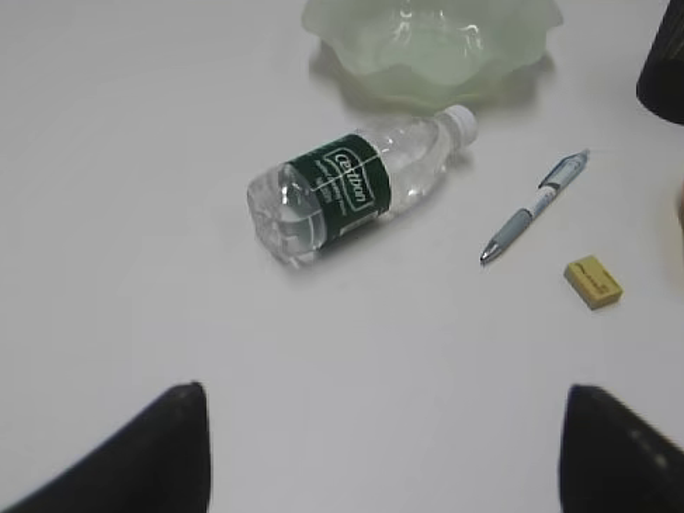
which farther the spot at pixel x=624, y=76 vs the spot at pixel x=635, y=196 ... spot at pixel x=624, y=76
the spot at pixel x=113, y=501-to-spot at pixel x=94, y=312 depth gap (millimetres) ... 343
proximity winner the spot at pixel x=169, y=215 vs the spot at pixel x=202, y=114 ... spot at pixel x=169, y=215
